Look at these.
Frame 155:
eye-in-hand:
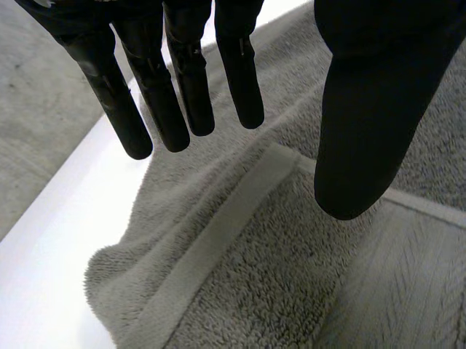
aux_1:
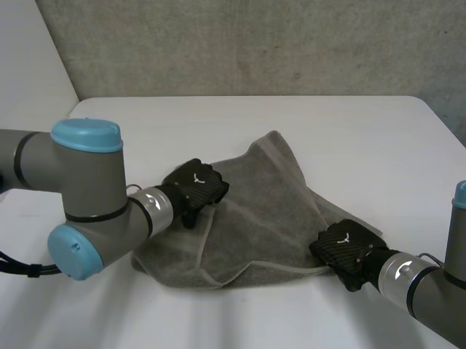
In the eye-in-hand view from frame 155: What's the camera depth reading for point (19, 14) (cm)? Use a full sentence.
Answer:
Point (19, 14) sits 53.4 centimetres from the camera.
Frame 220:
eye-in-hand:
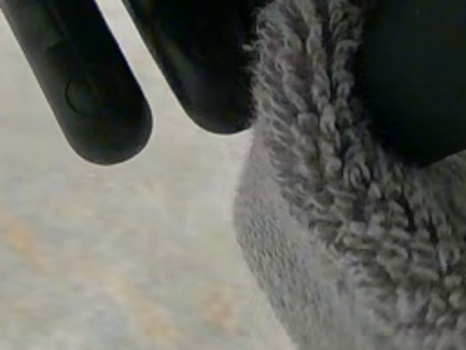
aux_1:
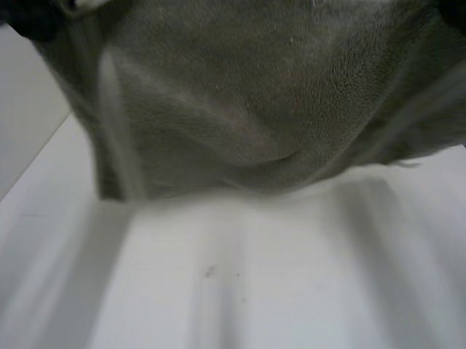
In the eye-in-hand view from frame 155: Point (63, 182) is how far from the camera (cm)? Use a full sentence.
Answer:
From the lens, point (63, 182) is about 53.2 centimetres away.
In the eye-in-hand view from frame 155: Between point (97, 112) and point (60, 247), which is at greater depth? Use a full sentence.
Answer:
Of point (97, 112) and point (60, 247), the camera is farther from point (97, 112).
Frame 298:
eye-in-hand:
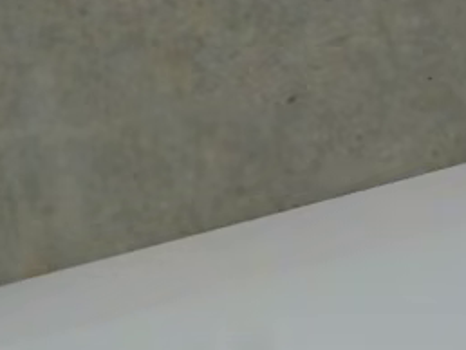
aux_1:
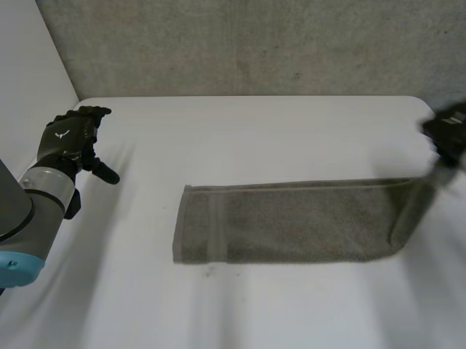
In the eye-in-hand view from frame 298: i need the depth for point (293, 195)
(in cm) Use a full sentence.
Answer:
The camera is separated from point (293, 195) by 66.8 centimetres.
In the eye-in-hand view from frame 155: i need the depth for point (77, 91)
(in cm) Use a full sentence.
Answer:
The distance between the lens and point (77, 91) is 61.0 centimetres.
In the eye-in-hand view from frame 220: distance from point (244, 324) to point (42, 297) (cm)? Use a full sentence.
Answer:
The distance of point (244, 324) from point (42, 297) is about 20.0 centimetres.
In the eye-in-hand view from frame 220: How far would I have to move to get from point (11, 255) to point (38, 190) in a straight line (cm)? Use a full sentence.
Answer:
distance from point (11, 255) to point (38, 190) is roughly 6.8 centimetres
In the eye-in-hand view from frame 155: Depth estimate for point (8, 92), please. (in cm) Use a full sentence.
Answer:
Along the camera's viewing axis, point (8, 92) is 52.0 centimetres out.
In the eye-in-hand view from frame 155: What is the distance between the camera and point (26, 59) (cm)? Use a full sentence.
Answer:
Along the camera's viewing axis, point (26, 59) is 54.2 centimetres out.
